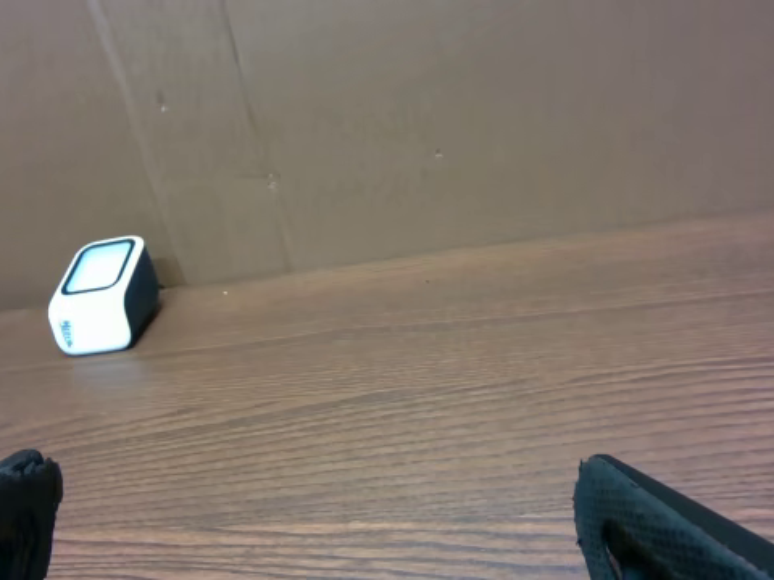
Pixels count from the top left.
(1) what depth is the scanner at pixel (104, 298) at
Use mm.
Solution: ~547 millimeters
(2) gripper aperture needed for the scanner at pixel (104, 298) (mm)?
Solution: ~120 millimeters
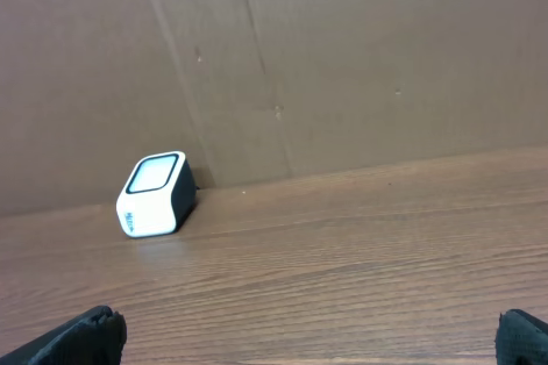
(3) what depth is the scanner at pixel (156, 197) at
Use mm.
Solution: ~547 millimeters
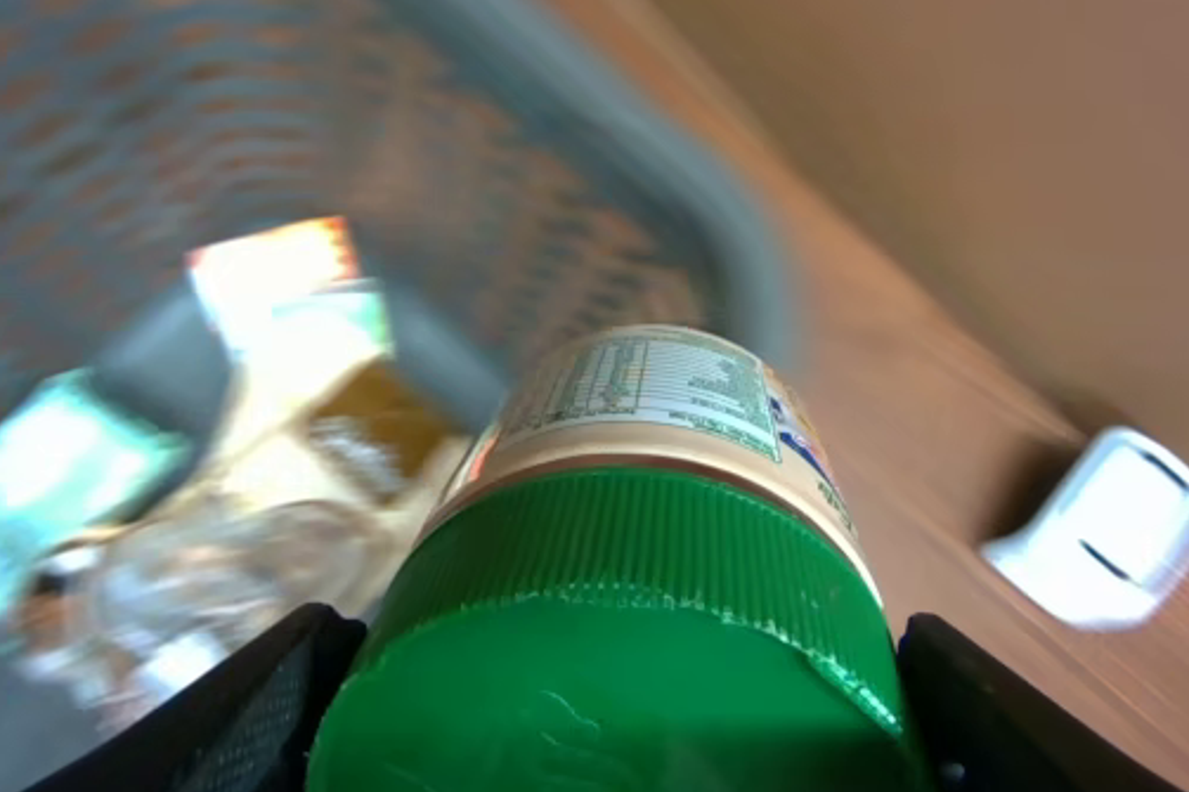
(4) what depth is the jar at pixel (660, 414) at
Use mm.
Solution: ~101 millimeters
